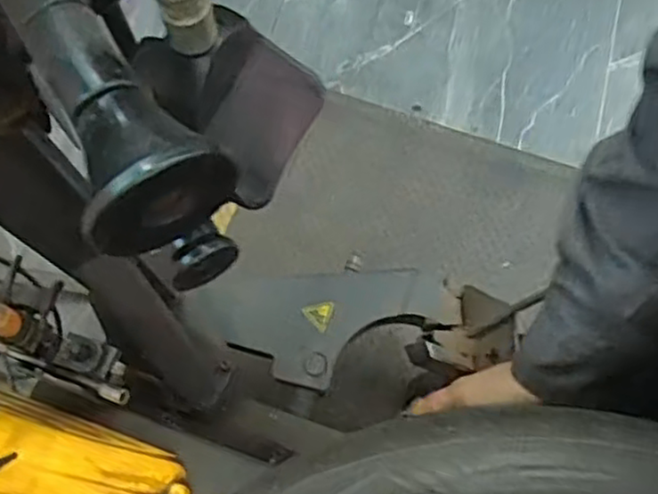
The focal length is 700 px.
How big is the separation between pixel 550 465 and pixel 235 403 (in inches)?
31.19

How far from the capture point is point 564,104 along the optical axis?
6.294 ft

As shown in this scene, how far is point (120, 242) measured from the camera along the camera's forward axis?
0.343 metres

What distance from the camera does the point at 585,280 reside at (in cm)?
45.2

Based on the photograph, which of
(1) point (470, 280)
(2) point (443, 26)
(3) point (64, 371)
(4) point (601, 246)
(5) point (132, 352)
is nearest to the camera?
(4) point (601, 246)

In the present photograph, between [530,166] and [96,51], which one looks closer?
[96,51]

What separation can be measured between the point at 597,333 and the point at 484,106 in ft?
5.014

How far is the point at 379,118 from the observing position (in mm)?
1691

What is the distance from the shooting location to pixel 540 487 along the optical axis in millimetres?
362

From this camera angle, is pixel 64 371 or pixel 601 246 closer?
pixel 601 246

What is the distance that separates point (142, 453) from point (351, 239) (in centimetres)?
77.3

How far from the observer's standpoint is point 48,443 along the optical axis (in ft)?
2.699

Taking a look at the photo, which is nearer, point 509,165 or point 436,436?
point 436,436

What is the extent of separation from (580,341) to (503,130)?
1.562 meters

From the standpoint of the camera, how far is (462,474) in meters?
0.368

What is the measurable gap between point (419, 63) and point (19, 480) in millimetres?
1443

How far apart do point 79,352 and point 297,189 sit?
793 millimetres

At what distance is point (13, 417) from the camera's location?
82.2 centimetres

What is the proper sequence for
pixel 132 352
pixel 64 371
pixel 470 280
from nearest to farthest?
pixel 64 371
pixel 132 352
pixel 470 280

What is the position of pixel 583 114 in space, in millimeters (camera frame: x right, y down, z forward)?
(699, -363, 1946)

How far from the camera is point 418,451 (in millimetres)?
377

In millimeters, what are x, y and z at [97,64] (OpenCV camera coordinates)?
(-114, -90, 345)

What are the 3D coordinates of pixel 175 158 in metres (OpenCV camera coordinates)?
(-0.066, -0.038, 0.302)
